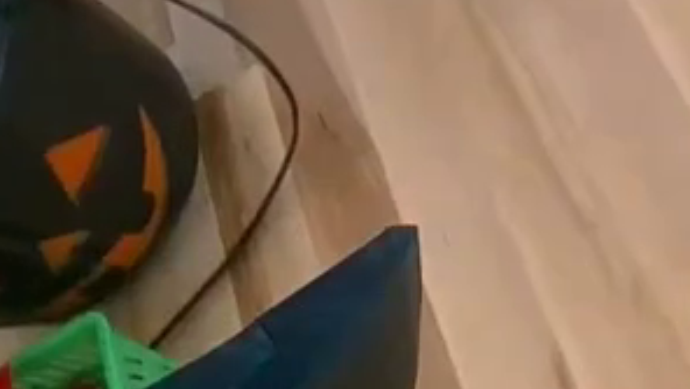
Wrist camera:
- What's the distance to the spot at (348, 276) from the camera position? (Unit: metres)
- 0.090 m
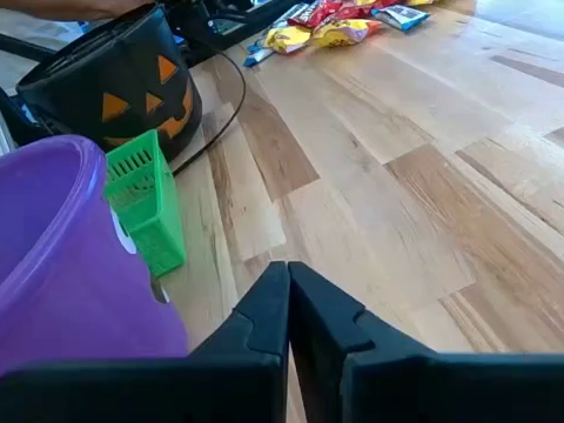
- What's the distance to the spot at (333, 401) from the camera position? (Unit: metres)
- 0.065 m
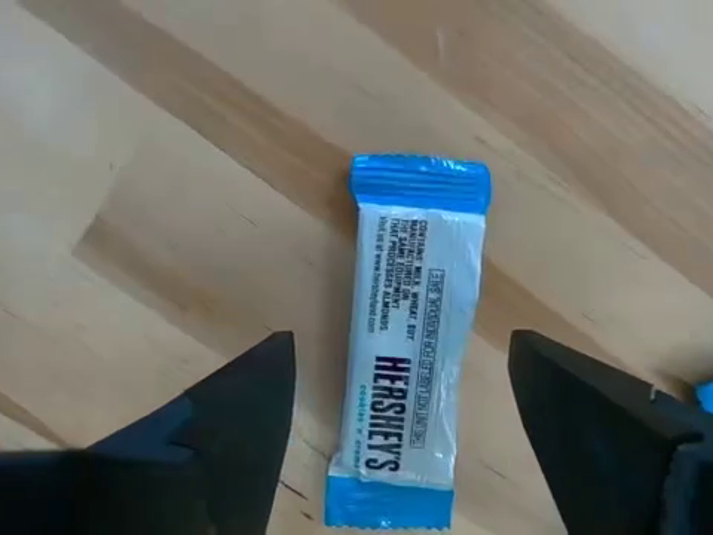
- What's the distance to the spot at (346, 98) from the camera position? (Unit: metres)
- 0.117 m
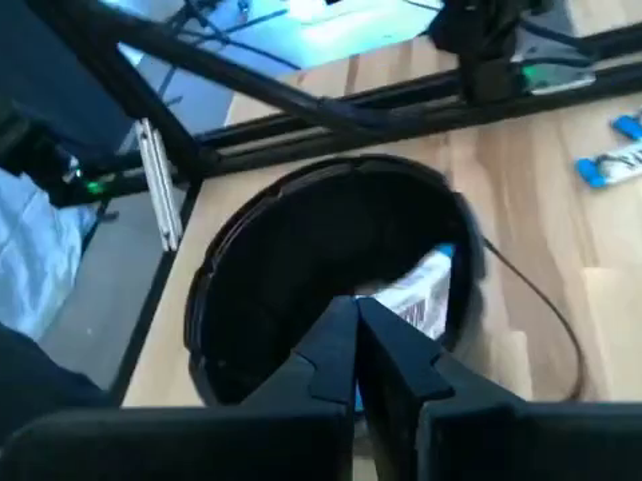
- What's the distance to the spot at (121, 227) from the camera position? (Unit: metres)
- 2.148 m
